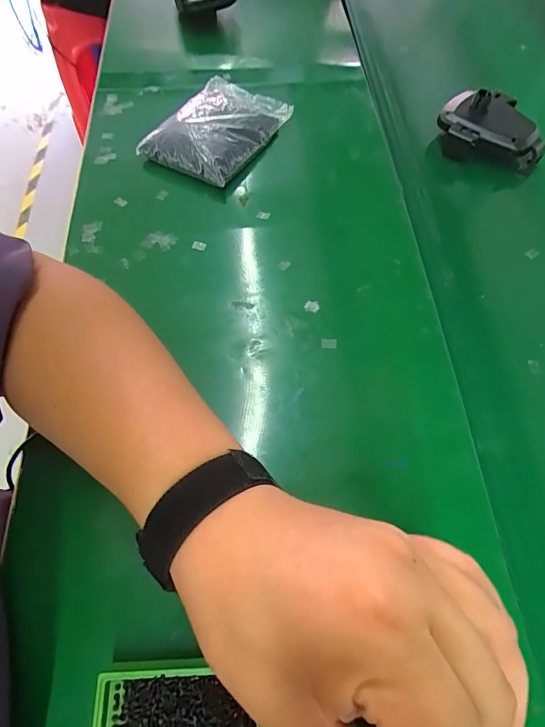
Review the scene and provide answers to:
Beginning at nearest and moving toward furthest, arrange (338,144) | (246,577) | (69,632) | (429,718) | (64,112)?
(429,718)
(246,577)
(69,632)
(338,144)
(64,112)

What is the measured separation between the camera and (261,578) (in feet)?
0.468

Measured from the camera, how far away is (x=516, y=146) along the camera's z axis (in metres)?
0.426

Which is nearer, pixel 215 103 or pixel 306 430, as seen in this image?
pixel 306 430

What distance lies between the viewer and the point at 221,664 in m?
0.148

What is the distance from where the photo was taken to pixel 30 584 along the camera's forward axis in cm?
30.4

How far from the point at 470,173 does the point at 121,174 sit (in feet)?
1.245

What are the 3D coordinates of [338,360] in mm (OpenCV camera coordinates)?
(55, -2, 337)

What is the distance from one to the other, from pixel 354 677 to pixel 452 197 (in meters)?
0.454

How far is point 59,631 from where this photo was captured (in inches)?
11.78

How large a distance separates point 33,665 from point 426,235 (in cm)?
47.5

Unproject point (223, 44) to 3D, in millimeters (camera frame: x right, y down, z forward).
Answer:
(-60, -392, 499)

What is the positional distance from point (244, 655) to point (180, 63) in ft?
2.104

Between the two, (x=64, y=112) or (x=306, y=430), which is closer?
(x=306, y=430)

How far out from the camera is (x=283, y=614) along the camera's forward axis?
0.132m

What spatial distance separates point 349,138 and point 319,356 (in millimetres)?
268

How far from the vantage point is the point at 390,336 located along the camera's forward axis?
1.123 ft

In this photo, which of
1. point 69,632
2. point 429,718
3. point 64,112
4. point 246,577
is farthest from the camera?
point 64,112

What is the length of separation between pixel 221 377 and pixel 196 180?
229mm

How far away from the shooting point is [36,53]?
1.004m

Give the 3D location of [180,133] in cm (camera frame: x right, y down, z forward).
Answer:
(-9.5, -23.9, 42.2)

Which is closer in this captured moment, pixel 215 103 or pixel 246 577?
pixel 246 577

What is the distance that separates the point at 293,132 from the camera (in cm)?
47.1
